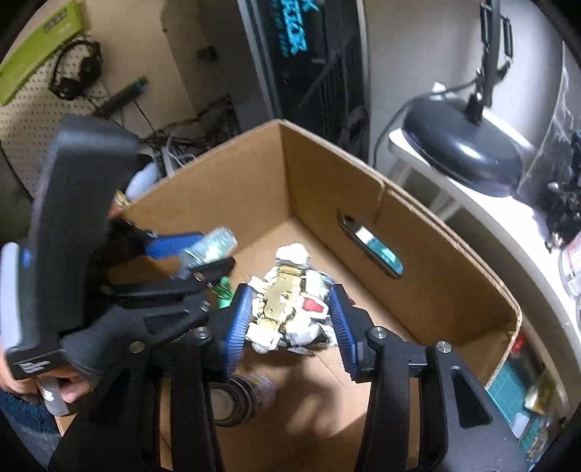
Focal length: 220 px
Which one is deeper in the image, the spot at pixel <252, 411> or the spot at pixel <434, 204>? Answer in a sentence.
Checking the spot at pixel <434, 204> against the spot at pixel <252, 411>, the farther from the camera turns out to be the spot at pixel <434, 204>.

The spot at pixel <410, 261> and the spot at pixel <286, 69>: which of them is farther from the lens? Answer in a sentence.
Looking at the spot at pixel <410, 261> and the spot at pixel <286, 69>, the one further back is the spot at pixel <286, 69>.

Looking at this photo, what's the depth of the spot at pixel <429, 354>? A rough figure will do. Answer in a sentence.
Relative to the camera, the spot at pixel <429, 354> sits at a depth of 63 mm.

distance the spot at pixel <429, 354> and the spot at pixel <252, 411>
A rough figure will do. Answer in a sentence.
As the crow flies, the spot at pixel <429, 354> to the spot at pixel <252, 411> is 127 mm.

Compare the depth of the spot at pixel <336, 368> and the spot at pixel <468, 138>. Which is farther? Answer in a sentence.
Between the spot at pixel <336, 368> and the spot at pixel <468, 138>, the greater distance from the camera belongs to the spot at pixel <336, 368>.

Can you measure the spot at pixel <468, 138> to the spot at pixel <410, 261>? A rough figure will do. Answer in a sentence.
distance from the spot at pixel <468, 138> to the spot at pixel <410, 261> is roughly 134 mm

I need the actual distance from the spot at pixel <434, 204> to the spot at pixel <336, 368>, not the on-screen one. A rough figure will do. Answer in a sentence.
The actual distance between the spot at pixel <434, 204> and the spot at pixel <336, 368> is close to 238 mm.

